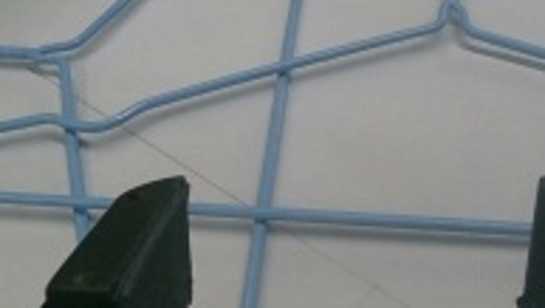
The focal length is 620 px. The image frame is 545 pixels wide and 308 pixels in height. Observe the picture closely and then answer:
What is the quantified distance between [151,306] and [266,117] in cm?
17.0

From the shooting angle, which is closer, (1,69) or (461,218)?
(461,218)

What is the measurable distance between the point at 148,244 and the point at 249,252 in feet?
0.406

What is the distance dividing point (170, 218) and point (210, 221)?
12.4 centimetres

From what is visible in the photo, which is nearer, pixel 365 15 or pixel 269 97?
pixel 269 97

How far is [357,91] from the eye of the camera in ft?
0.809

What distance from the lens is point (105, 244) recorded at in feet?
0.258

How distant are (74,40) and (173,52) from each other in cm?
4.8

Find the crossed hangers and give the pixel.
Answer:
[278, 120]

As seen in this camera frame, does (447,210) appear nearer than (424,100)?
Yes

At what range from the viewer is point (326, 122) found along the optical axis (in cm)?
23.7

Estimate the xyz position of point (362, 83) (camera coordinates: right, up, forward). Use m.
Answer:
(0.037, 0.028, 0.250)

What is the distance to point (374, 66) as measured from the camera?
0.255m

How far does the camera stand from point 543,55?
9.62 inches

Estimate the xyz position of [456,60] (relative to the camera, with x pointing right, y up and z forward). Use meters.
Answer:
(0.076, 0.038, 0.251)

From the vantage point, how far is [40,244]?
0.704ft

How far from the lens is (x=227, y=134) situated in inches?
9.42

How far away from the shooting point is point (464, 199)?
0.670ft
